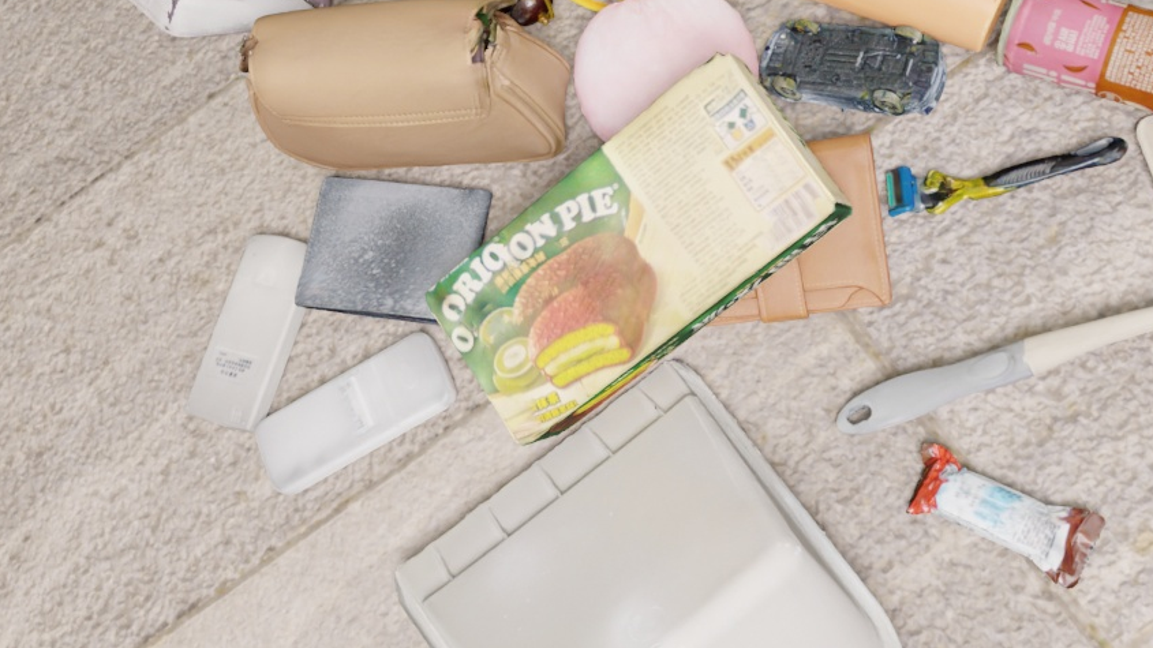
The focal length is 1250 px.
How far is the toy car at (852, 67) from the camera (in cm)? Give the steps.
Edge pixels: (759, 60), (945, 76)
Physical size across the line of sight ≈ 12.0 cm
Apparent size = √((945 - 759)² + (76 - 60)²) = 187 px
Distance = focal length · physical size / apparent size = 1250 · 12.0 / 187 = 80.2 cm
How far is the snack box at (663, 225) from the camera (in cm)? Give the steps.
Edge pixels: (472, 373), (793, 128)
Physical size across the line of sight ≈ 23.9 cm
Apparent size = √((793 - 472)² + (373 - 128)²) = 404 px
Distance = focal length · physical size / apparent size = 1250 · 23.9 / 404 = 73.9 cm
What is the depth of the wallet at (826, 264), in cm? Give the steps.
Edge pixels: (809, 141), (808, 317)
Physical size across the line of sight ≈ 10.7 cm
Apparent size = √((809 - 808)² + (317 - 141)²) = 176 px
Distance = focal length · physical size / apparent size = 1250 · 10.7 / 176 = 76.0 cm
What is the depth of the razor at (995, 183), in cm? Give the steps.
Edge pixels: (885, 188), (1123, 156)
Physical size across the line of sight ≈ 14.6 cm
Apparent size = √((1123 - 885)² + (188 - 156)²) = 240 px
Distance = focal length · physical size / apparent size = 1250 · 14.6 / 240 = 76.0 cm
